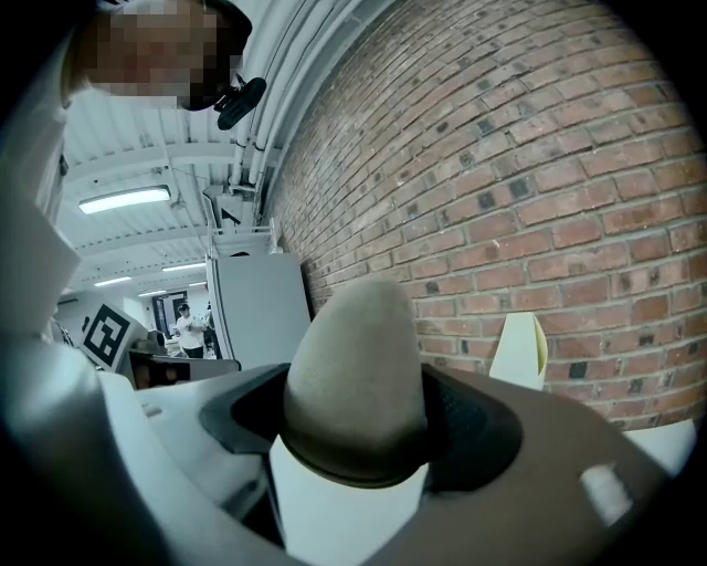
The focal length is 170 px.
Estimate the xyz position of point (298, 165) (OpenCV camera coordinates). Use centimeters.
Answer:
(-40.7, -90.1, 107.9)

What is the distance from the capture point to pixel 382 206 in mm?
556

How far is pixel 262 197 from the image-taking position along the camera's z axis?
2054 millimetres

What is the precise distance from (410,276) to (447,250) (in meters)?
0.146

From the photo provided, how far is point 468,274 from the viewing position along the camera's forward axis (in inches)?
14.57

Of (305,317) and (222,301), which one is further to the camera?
(305,317)

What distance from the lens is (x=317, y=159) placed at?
85.9 cm

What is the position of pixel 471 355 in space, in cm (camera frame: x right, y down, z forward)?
(32.7, 19.8, 38.0)

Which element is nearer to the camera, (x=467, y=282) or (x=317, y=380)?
(x=317, y=380)

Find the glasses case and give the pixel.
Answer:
[357,376]

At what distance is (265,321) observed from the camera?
89.3 centimetres

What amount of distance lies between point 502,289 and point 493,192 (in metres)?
0.225

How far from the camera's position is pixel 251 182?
1.487 m

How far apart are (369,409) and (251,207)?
263.4cm

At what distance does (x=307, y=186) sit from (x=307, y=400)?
120.3 cm

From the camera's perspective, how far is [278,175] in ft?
4.925

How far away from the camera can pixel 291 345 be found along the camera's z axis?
3.154ft
